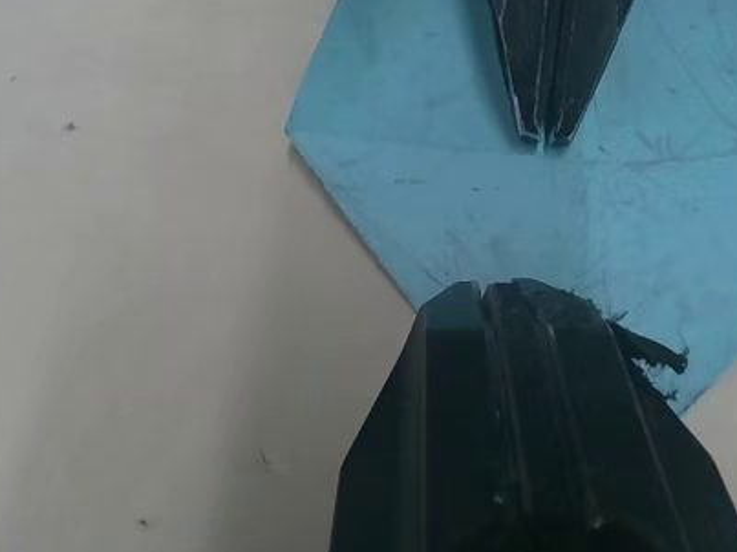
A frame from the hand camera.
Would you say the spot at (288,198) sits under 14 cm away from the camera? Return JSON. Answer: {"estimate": true}
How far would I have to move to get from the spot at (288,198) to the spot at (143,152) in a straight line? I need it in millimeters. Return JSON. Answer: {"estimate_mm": 26}
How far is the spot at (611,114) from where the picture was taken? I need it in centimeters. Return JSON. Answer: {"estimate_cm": 10.5}
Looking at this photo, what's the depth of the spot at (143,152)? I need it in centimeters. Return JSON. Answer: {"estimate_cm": 11.6}
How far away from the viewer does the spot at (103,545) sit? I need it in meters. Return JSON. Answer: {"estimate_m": 0.093}
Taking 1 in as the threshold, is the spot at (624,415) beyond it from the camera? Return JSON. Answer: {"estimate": true}
